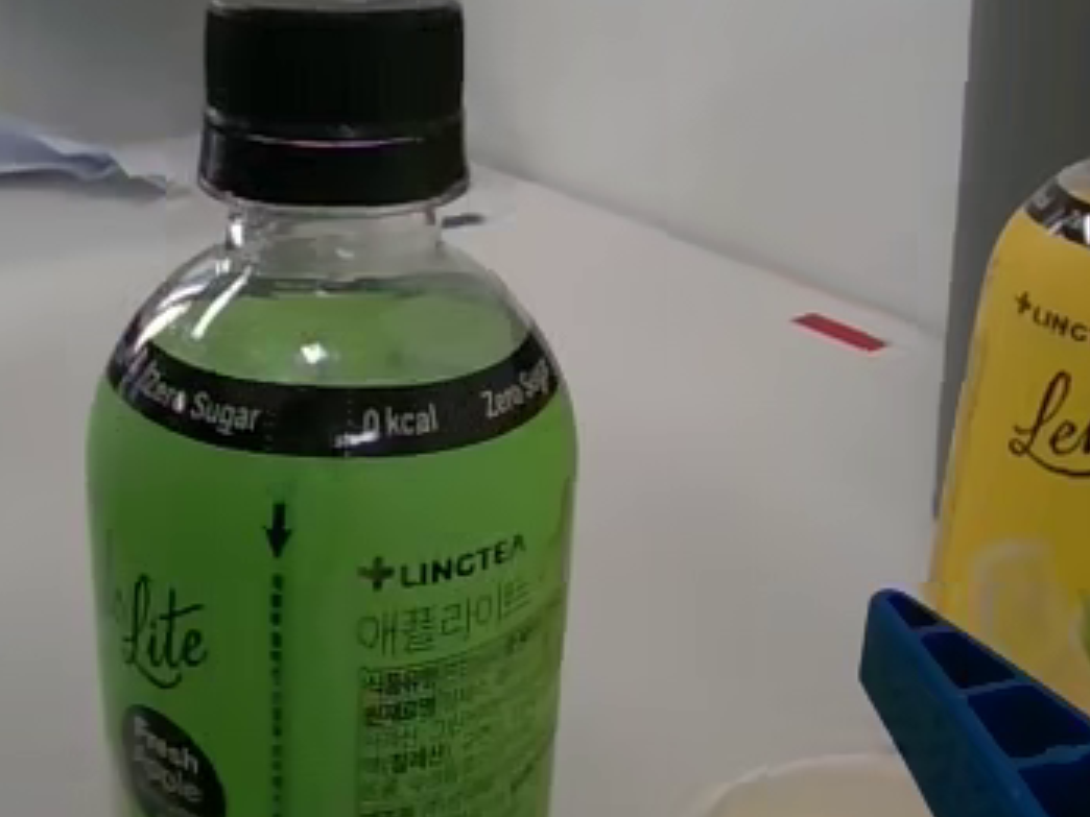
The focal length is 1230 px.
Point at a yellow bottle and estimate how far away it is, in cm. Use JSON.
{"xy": [1066, 471], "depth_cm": 20.9}
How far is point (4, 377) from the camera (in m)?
0.53
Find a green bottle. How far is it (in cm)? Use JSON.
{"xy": [333, 658], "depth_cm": 13.5}
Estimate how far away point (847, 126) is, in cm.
64.2
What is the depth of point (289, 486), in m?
0.13
